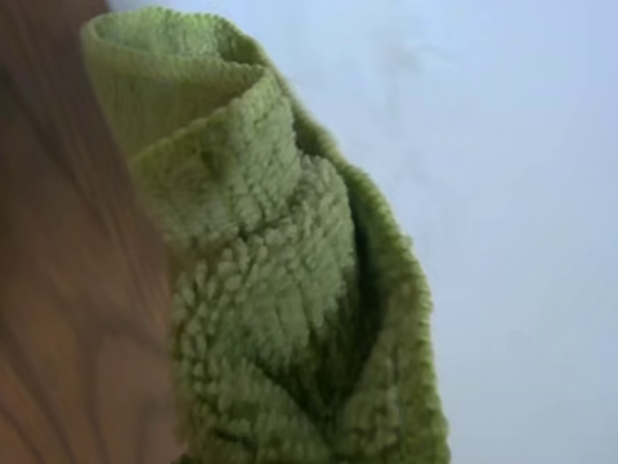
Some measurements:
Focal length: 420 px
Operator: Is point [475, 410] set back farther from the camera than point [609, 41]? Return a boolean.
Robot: True
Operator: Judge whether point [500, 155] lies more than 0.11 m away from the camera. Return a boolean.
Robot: True
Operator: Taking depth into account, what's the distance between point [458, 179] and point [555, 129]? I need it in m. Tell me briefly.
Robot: ~0.063 m
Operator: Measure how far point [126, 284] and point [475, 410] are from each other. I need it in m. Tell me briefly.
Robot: It comes to 0.334 m.
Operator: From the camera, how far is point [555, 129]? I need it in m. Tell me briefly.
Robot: Its depth is about 0.250 m.
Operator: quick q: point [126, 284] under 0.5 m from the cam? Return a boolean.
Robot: True
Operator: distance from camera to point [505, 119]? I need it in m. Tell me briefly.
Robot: About 0.250 m.
